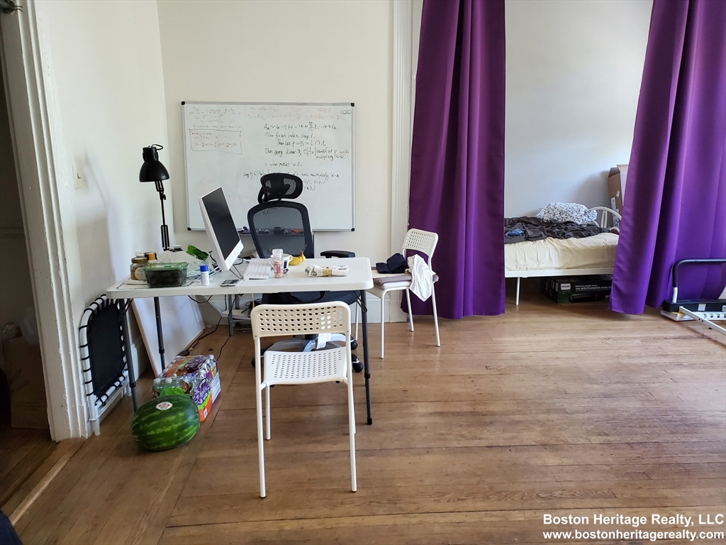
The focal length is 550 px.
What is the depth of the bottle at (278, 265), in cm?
268.4
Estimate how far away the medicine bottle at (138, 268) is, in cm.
268.1
